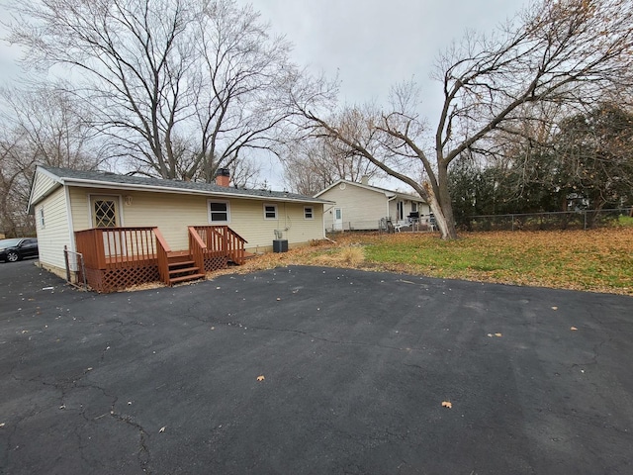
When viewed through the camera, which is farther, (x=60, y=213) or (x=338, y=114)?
(x=338, y=114)

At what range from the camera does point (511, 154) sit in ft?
38.8

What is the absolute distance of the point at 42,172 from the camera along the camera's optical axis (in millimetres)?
9391

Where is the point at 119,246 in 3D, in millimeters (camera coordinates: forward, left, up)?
(8047, 5835, -278)

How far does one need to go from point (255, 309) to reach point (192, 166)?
73.0 ft

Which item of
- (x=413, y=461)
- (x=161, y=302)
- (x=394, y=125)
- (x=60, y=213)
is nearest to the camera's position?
(x=413, y=461)

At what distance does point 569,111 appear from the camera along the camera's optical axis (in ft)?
34.0

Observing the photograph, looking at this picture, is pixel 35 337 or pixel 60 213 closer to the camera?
pixel 35 337

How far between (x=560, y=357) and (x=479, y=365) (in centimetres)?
96

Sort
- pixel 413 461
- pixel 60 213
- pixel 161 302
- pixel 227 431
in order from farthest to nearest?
pixel 60 213
pixel 161 302
pixel 227 431
pixel 413 461

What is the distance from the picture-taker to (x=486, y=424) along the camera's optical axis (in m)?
2.03

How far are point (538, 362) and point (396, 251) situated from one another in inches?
334

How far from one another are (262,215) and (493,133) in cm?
1237

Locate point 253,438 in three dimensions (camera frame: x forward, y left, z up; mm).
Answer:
(1950, 450, -1442)

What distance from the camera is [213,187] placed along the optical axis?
1180cm

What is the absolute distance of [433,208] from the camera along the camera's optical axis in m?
15.5

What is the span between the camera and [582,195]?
15.5 meters

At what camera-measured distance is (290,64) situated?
57.1 ft

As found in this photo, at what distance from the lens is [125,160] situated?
2245 centimetres

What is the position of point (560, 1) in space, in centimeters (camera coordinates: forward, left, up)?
(845, -757, 732)

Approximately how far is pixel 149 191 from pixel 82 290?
3.58 meters

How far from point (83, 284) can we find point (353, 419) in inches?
338

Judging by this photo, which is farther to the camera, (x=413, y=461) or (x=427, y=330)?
(x=427, y=330)
